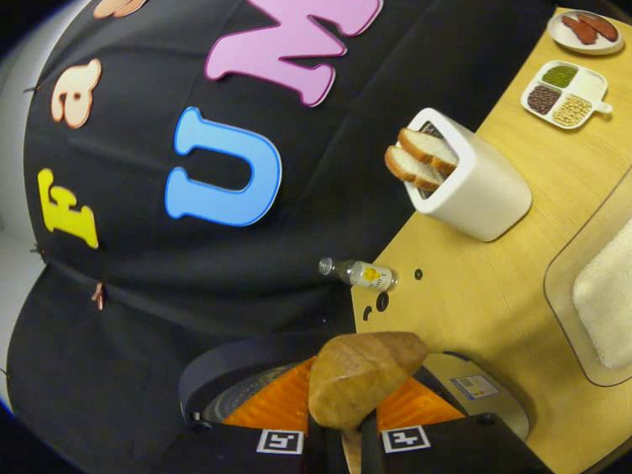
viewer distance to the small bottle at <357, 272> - 59.9 cm
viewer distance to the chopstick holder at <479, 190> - 29.2 cm
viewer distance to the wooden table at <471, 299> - 39.8 cm
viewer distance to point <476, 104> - 48.2 cm
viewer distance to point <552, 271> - 25.7 cm
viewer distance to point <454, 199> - 31.2 cm
